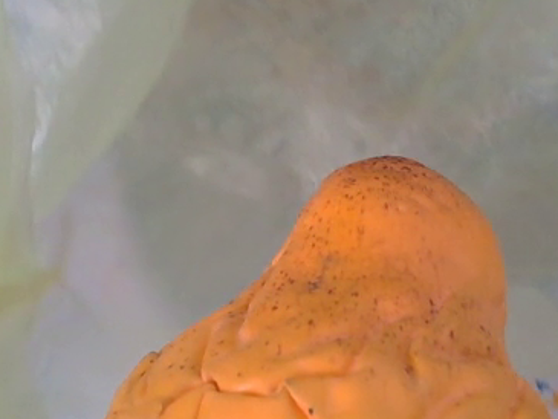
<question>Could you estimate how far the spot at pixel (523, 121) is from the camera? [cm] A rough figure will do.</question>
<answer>Approximately 24 centimetres.</answer>
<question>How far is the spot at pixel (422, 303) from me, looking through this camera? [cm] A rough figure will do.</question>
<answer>Around 8 centimetres.</answer>
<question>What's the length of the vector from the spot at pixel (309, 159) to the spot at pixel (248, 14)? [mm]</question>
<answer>Roughly 85 millimetres in a straight line.</answer>
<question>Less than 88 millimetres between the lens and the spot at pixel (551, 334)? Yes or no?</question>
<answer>no</answer>
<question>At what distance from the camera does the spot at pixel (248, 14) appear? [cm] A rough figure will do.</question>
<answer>29 centimetres, roughly.</answer>
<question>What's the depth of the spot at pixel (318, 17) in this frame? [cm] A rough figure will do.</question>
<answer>The depth is 28 centimetres.</answer>
